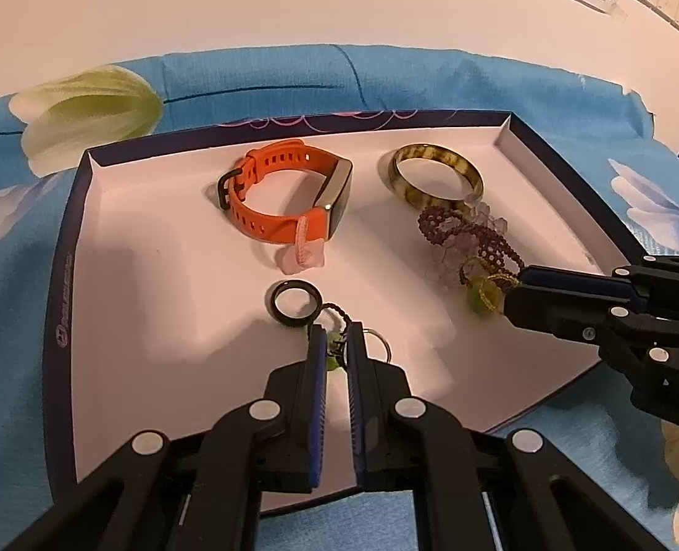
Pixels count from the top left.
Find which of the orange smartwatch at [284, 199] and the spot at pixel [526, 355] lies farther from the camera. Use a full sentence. Given the orange smartwatch at [284, 199] and the spot at pixel [526, 355], the farther one from the lens is the orange smartwatch at [284, 199].
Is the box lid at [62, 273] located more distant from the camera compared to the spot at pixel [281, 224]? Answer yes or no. No.
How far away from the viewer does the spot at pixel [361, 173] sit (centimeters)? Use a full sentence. The range from the camera to the spot at pixel [361, 173] is 22.3 cm.
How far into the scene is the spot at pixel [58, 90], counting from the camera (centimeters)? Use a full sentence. Relative to the camera, the spot at pixel [58, 90] sits at a depth of 19.3 cm.
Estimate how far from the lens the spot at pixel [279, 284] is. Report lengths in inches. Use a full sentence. The spot at pixel [279, 284] has a depth from the camera of 6.6 in.
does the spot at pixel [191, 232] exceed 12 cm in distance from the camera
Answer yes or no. Yes.
